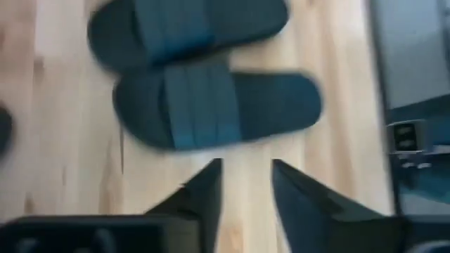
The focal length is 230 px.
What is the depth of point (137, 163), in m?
0.248
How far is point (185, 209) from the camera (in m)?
0.061
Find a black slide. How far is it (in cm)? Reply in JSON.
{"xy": [145, 32], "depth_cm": 24.3}
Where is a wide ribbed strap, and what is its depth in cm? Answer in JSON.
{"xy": [200, 92], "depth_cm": 24.2}
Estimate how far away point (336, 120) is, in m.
0.324
